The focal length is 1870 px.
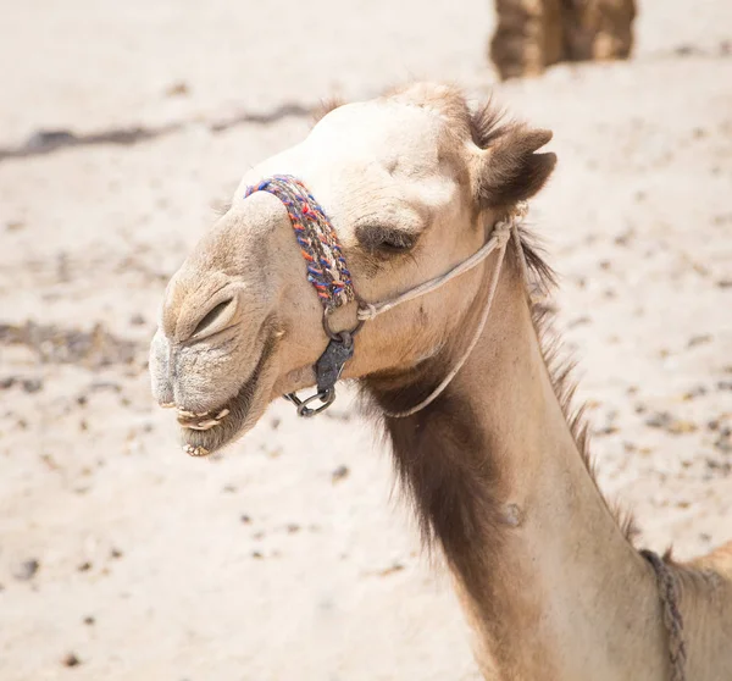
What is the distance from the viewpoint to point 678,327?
11.9 meters

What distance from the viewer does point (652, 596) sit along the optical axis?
530 centimetres

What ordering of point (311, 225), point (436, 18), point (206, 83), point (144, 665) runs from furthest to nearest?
point (436, 18), point (206, 83), point (144, 665), point (311, 225)

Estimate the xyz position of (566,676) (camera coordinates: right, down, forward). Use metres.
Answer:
(0.52, 0.86, 4.79)

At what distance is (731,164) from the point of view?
17359 mm

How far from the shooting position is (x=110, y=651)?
306 inches

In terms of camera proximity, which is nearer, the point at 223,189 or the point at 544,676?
the point at 544,676

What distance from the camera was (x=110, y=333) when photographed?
13391mm

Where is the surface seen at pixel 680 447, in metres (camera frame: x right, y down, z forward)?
(1.59, 0.54, 9.46)

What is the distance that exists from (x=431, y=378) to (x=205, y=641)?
11.2ft

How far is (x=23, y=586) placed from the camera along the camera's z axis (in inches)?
335

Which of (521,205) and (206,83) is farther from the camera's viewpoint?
(206,83)

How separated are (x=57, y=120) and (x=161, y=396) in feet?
79.7

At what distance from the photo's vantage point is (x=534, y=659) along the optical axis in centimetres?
478

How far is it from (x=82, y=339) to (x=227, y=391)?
9427 mm

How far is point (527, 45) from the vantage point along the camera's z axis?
25.5 m

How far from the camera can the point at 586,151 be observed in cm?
1908

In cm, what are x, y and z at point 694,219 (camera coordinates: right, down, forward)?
(272, -100, 1544)

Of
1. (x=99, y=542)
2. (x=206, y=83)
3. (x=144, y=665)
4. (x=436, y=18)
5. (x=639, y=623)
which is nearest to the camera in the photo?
(x=639, y=623)

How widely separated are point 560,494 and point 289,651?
295 centimetres

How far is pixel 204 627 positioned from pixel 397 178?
13.1 ft

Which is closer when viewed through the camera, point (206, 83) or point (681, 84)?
point (681, 84)

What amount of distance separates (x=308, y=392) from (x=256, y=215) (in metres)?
5.84
